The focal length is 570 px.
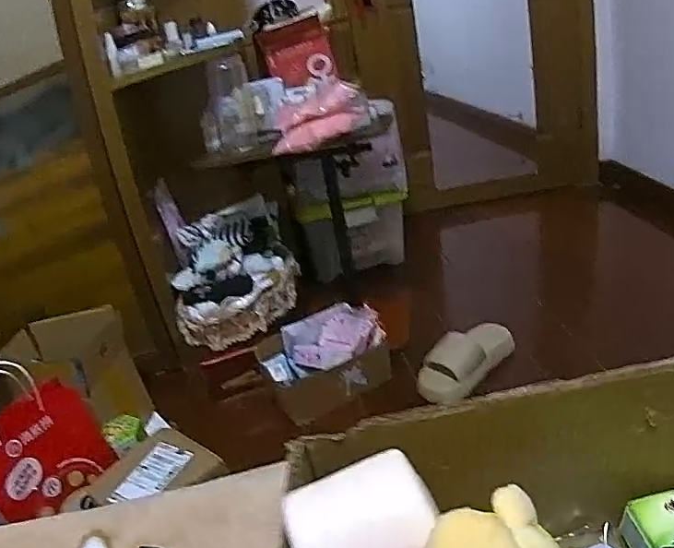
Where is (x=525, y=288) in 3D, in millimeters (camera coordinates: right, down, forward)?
(485, 28, 1428)

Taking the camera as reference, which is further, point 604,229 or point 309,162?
point 604,229

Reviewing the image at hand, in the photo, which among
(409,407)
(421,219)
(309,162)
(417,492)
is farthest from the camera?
(421,219)

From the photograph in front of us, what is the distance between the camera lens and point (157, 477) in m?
0.749

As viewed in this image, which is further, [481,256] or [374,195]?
[481,256]

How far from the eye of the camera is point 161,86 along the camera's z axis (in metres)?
1.277

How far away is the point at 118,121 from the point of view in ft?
3.538

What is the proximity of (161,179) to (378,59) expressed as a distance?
30.72 inches

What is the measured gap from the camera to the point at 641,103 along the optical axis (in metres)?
1.703

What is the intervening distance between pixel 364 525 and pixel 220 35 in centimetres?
124.9

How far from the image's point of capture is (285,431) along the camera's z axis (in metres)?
1.063

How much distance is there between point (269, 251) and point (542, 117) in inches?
44.91

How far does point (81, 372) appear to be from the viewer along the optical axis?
0.975m

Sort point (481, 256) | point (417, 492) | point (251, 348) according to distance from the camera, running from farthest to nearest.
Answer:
point (481, 256) > point (251, 348) > point (417, 492)

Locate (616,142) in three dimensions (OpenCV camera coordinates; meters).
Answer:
(1.007, -0.532, 1.909)

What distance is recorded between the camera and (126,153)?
1112mm

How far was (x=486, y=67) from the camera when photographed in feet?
6.001

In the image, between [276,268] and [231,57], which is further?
[276,268]

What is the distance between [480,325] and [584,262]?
533 millimetres

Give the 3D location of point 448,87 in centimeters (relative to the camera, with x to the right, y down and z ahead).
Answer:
(35.7, -64.8, 185.2)

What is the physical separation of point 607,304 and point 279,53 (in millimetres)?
1091

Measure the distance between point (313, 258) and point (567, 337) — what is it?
68.7 centimetres

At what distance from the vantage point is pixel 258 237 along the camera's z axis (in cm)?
134.6
